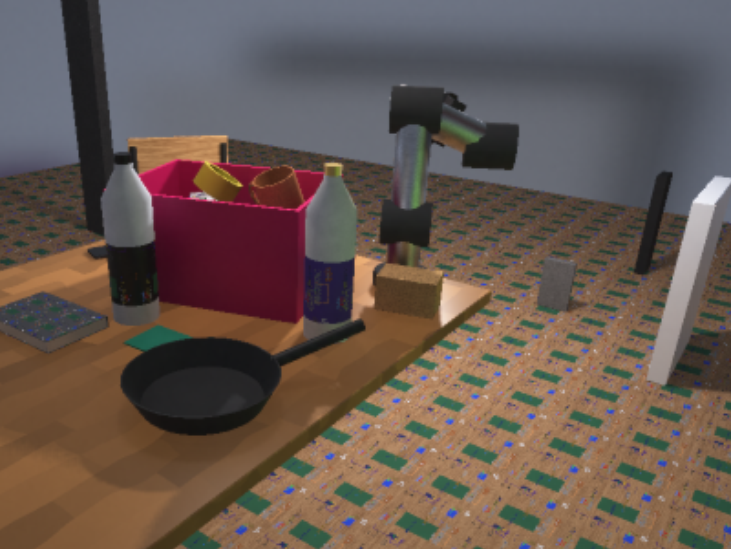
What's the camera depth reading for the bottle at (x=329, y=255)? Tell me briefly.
The depth is 1.14 m.

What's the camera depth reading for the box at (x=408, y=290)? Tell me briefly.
The depth is 1.32 m.

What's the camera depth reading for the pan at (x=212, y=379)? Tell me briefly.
The depth is 1.05 m.

